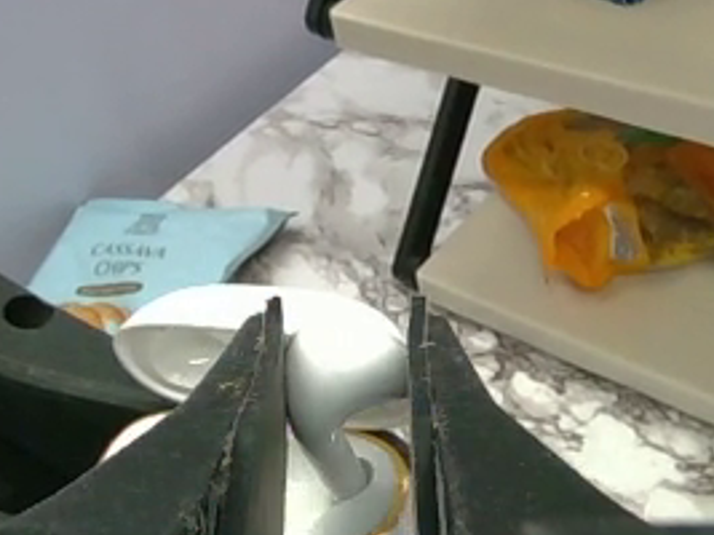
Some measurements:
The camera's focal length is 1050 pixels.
What is the distance between the camera and the spot at pixel (204, 391)? 11.8 cm
Work out whether the spot at pixel (287, 44) or the spot at pixel (552, 52) is the more distant one. the spot at pixel (287, 44)
Tell me how far into the scene the spot at pixel (455, 183) sits, measured from the camera. 78.7 cm
How far from the camera would you say the spot at pixel (65, 92) is? 81.7 cm
For the log: distance between the spot at pixel (204, 391) and the spot at pixel (14, 298)? 10.0 cm
Which is farther away in this picture, the spot at pixel (661, 97) or the spot at pixel (14, 298)? the spot at pixel (661, 97)
What is the Euclidean distance between the spot at pixel (287, 44) and the spot at pixel (455, 183)? 25.9 cm
